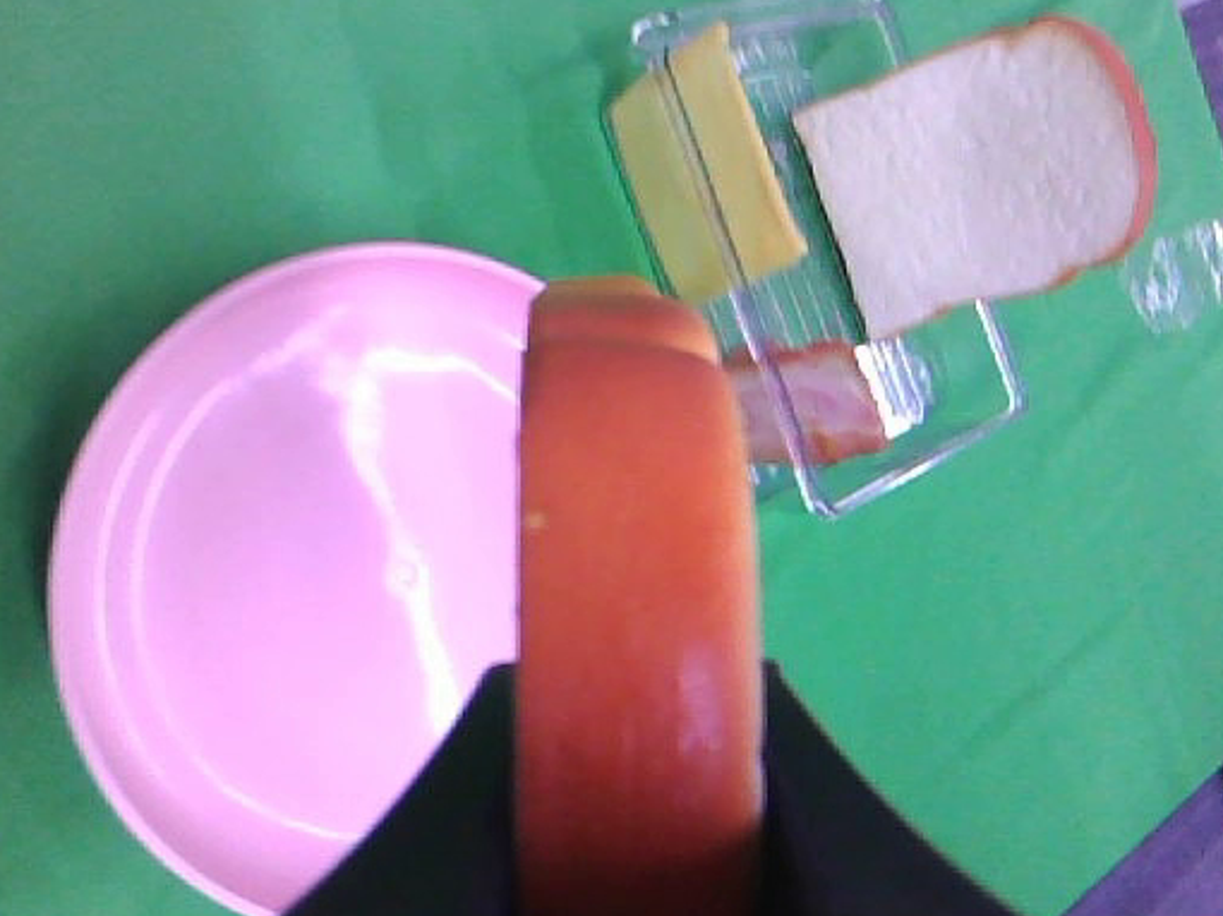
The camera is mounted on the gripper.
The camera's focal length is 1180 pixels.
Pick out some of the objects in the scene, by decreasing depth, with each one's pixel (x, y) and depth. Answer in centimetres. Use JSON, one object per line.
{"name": "bread slice", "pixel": [1010, 161], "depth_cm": 45.4}
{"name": "yellow cheese slice", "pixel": [694, 157], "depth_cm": 42.0}
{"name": "pink ham slice", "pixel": [840, 416], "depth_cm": 40.2}

